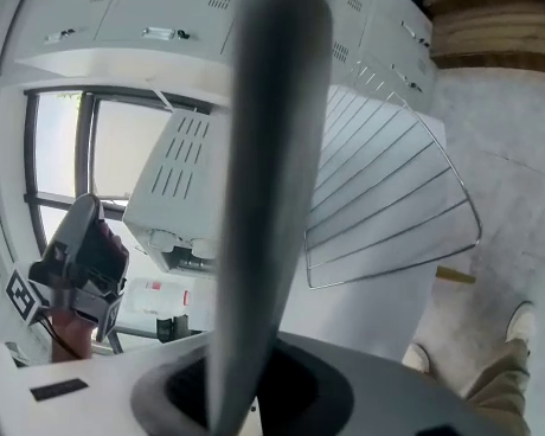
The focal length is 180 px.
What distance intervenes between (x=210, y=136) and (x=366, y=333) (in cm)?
36.0

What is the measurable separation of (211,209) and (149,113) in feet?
4.746

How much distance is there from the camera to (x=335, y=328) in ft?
0.611

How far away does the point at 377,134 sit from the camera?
21.6cm

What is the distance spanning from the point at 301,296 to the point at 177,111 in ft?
1.307

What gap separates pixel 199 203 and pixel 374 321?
0.251 m

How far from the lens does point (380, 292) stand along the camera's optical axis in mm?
159

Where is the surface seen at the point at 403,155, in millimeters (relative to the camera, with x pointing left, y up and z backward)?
(-145, 71, -178)

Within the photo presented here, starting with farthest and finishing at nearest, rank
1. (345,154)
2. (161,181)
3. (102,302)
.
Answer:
(345,154) → (161,181) → (102,302)

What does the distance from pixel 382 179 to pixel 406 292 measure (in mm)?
125

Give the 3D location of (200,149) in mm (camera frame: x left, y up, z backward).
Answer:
(114, 114, -272)

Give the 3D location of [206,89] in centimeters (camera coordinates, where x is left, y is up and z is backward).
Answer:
(29.8, 64.1, -75.5)

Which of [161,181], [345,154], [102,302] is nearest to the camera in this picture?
[102,302]

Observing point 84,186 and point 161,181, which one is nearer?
point 161,181

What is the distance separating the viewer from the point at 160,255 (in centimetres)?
33.8

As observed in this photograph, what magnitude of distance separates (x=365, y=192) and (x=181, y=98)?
4.099 feet

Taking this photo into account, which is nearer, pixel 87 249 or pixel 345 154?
pixel 87 249

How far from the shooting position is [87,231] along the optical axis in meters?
0.148

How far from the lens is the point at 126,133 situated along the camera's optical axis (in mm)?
1039

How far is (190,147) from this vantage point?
266mm

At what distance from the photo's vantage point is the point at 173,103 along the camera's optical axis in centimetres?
97.3

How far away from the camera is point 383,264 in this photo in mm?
168
